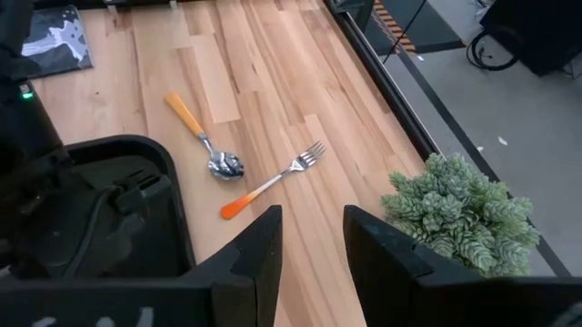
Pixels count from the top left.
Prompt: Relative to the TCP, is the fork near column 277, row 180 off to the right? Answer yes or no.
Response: no

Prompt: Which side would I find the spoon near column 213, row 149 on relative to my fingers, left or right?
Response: From what I can see, left.

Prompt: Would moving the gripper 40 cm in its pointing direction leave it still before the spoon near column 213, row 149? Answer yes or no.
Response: no

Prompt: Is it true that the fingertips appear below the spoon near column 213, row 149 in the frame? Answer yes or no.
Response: Yes.

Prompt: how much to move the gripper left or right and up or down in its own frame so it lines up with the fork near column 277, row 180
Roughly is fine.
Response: To center the fork near column 277, row 180 on the tool axis, the gripper moves 3 cm left and 11 cm down.

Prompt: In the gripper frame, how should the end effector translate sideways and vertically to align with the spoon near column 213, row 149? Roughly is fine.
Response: It's 12 cm left and 7 cm down in the gripper's frame.

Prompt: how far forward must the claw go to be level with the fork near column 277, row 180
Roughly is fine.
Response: Around 28 cm to go.

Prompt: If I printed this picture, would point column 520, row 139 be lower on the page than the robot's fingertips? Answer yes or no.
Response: No.

